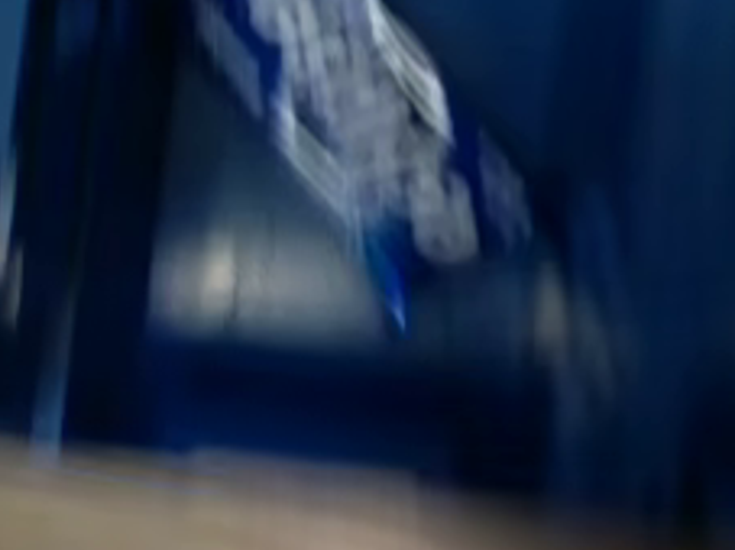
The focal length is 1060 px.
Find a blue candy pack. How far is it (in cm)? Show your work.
Pixel: (312, 46)
Edge pixels: (288, 160), (429, 62)
Size in the image = √((429 - 288)² + (160 - 62)²) = 172 px
True size ≈ 3.5 cm
Distance = focal length × true size / size in the image = 1060 × 3.5 / 172 = 21.6 cm
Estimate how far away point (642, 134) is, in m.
0.175
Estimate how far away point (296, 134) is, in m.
0.218
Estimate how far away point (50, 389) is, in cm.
17.5
